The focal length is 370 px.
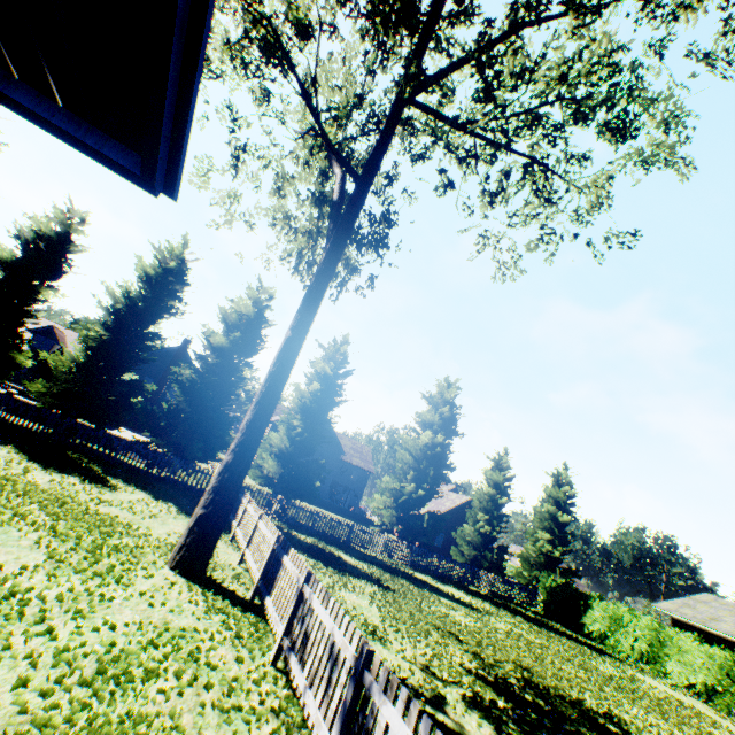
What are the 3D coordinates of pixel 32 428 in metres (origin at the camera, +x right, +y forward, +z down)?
(-14.26, 15.66, 2.62)

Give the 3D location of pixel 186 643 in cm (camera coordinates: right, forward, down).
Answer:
(-272, 554, 416)

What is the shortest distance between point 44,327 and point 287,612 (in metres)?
48.5

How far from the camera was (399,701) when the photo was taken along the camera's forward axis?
11.6 feet

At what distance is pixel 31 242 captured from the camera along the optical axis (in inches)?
704

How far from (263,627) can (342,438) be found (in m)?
58.0

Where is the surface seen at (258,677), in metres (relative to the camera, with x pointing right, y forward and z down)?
(-1.62, 5.49, 4.63)

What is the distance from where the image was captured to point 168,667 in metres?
4.71

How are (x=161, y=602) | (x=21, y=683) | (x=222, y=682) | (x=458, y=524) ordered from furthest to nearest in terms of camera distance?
(x=458, y=524)
(x=161, y=602)
(x=222, y=682)
(x=21, y=683)

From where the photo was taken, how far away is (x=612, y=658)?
66.0 ft

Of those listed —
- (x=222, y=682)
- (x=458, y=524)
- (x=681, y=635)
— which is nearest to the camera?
(x=222, y=682)

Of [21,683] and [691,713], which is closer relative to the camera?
[21,683]

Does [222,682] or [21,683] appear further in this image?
[222,682]

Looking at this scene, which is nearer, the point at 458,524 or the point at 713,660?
the point at 713,660

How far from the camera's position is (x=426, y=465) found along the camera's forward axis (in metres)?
27.2

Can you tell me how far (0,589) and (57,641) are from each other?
1.16 metres

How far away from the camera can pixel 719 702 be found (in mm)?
18344

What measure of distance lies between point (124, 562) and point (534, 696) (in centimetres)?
1017

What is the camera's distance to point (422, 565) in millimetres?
23875

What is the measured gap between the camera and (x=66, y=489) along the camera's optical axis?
413 inches

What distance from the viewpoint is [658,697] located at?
1537cm

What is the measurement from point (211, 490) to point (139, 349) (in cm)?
1410

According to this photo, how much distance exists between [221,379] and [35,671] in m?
17.8
